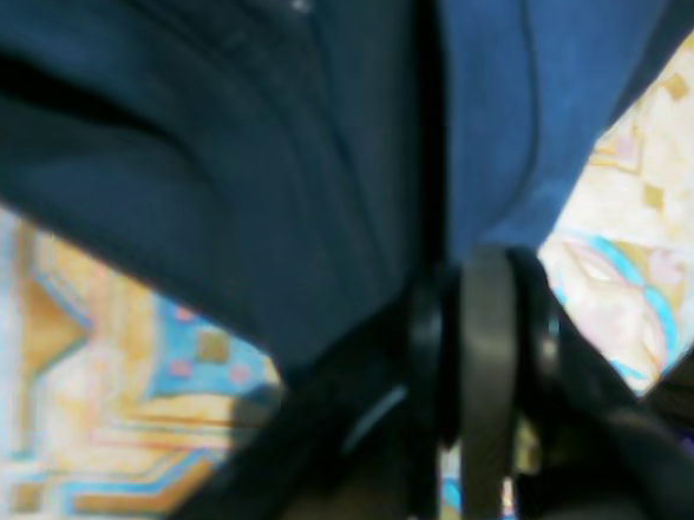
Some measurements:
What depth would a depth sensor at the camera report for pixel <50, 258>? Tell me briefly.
0.158 m, roughly.

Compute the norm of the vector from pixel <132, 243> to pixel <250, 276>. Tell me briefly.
Just about 0.025 m.

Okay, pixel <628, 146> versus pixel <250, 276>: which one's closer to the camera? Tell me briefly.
Closer: pixel <250, 276>

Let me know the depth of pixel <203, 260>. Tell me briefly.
That's 0.153 m.

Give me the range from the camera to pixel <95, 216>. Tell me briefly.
The depth is 0.152 m.

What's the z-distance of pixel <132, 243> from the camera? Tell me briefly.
Around 0.152 m.

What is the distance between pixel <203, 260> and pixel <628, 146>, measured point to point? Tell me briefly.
roughly 0.119 m

